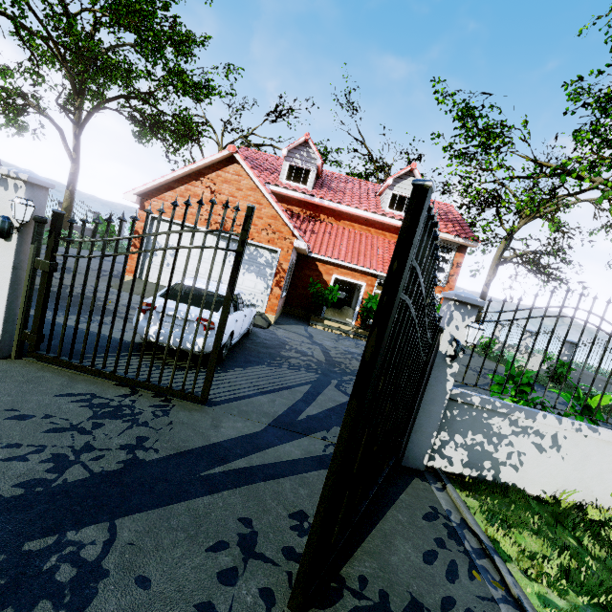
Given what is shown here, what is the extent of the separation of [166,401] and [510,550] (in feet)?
14.9

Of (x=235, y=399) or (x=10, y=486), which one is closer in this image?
(x=10, y=486)

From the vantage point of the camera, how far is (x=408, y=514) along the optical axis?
3426 mm

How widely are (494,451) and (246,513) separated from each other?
3744mm

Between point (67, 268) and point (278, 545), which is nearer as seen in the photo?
point (278, 545)

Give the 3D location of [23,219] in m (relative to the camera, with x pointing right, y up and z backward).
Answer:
(-3.70, 1.13, -4.01)

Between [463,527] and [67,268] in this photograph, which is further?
[67,268]

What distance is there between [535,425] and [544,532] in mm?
1322

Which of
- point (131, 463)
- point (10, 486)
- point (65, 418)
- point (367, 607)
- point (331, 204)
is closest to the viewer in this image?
point (367, 607)

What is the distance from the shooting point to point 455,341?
4.23 m

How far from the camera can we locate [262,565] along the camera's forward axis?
2.39 meters

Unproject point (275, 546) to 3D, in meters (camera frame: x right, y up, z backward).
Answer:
(-0.25, -2.03, -2.59)

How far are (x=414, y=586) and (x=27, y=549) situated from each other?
2927 mm

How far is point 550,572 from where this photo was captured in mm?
3193

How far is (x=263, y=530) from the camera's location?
2.71 metres

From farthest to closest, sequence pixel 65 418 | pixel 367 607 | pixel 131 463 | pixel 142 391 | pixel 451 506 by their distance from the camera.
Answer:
1. pixel 142 391
2. pixel 451 506
3. pixel 65 418
4. pixel 131 463
5. pixel 367 607

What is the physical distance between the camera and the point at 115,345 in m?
5.80

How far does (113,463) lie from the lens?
118 inches

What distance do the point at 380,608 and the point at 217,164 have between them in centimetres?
1241

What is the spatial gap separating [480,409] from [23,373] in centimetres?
636

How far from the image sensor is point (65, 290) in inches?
343

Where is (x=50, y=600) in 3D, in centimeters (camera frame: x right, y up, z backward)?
(-153, -176, -183)

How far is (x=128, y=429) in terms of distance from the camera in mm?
3539
